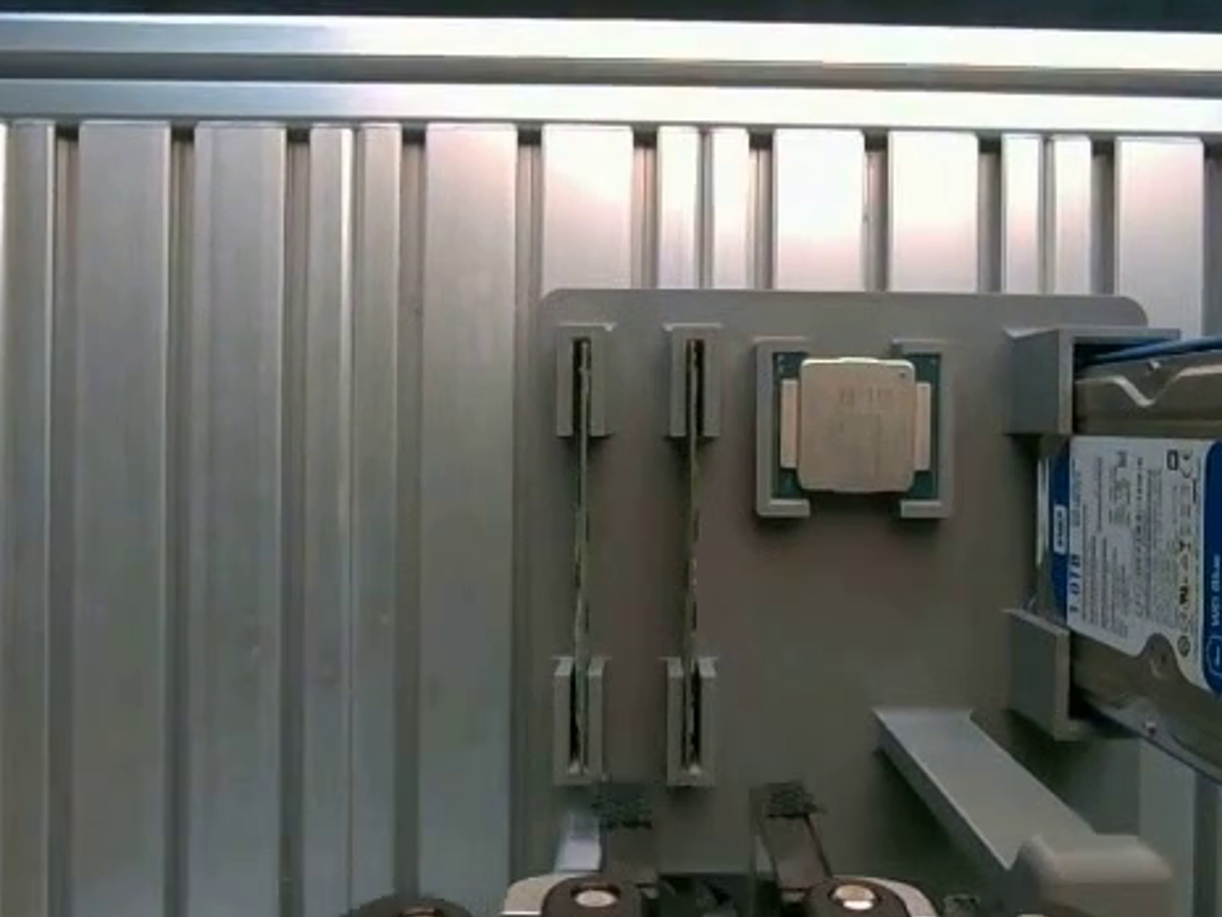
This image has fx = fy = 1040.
1. Counting pixel columns from the left edge, does the square metal-capped processor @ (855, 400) come before the middle column?
A) yes B) no
B
2. Which side border of the image, right or left, has more space between it and the square metal-capped processor?
A) left B) right
A
